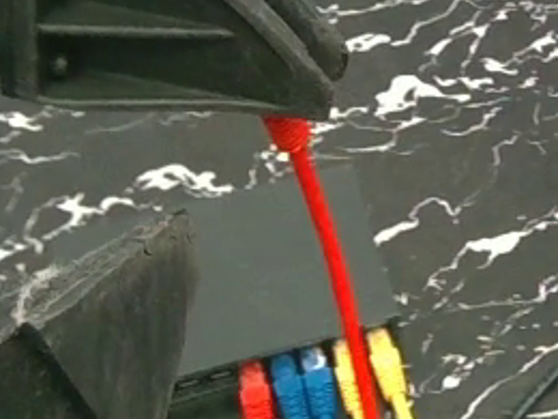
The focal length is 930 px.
depth to the surface at (x=211, y=271): 48.3 cm
depth reading for the surface at (x=539, y=3): 60.6 cm
the surface at (x=509, y=398) depth (from camera): 44.3 cm
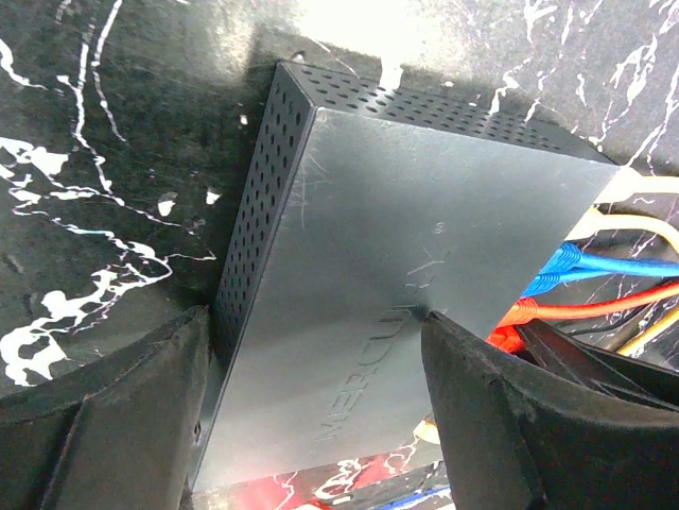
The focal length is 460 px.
depth to the surface at (x=119, y=274): 12.5 cm
depth reading for the surface at (x=93, y=247): 11.6 cm
the surface at (x=509, y=390) depth (from camera): 8.2 cm
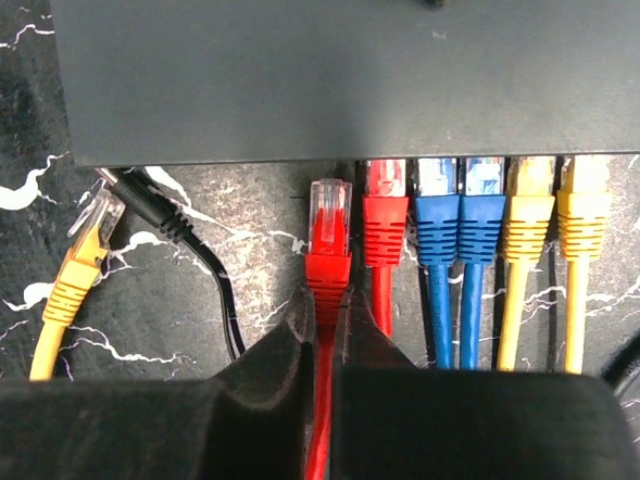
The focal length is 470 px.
depth to the surface at (x=201, y=265): 16.2 cm
depth reading for the surface at (x=310, y=267): 13.8 cm
the surface at (x=597, y=315) depth (from camera): 16.0 cm
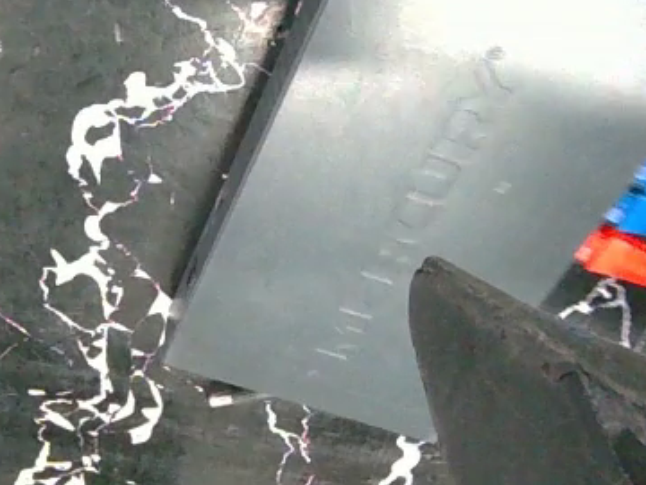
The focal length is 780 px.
depth to the surface at (x=18, y=263): 25.6 cm
depth reading for the surface at (x=178, y=17): 21.2 cm
the surface at (x=478, y=259) depth (from camera): 23.9 cm
